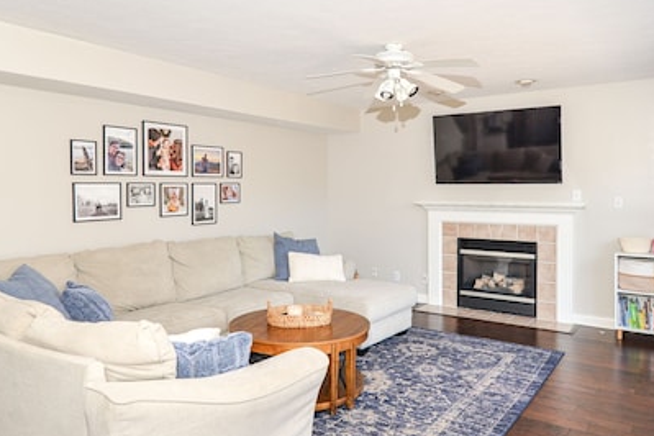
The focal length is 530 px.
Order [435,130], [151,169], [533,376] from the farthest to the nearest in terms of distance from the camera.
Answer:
[435,130], [151,169], [533,376]

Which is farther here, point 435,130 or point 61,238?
point 435,130

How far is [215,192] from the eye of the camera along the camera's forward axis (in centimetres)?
548

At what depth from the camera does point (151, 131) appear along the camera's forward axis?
4784mm

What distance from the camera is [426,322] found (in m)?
5.46

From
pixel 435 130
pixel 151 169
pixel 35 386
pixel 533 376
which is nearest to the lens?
pixel 35 386

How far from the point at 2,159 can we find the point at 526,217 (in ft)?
15.7

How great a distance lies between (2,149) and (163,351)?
2667 millimetres

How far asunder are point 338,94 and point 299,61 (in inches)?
57.6

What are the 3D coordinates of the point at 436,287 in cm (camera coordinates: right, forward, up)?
(128, 619, -80)

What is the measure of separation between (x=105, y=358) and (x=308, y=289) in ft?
10.0

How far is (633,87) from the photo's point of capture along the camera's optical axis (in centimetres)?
497

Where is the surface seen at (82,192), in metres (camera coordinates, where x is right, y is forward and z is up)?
(-1.97, 4.29, 0.21)

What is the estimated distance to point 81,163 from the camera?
426 cm

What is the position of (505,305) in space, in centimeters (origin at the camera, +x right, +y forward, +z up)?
(194, 576, -94)

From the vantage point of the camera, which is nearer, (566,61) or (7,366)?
(7,366)

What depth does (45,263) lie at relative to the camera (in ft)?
12.5

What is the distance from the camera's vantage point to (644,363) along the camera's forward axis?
4.23m

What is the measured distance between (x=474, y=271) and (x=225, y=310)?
307 cm

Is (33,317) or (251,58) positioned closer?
(33,317)

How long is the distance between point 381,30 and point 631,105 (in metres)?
3.09

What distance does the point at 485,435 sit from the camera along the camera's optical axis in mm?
3022

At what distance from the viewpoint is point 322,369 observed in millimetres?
2377
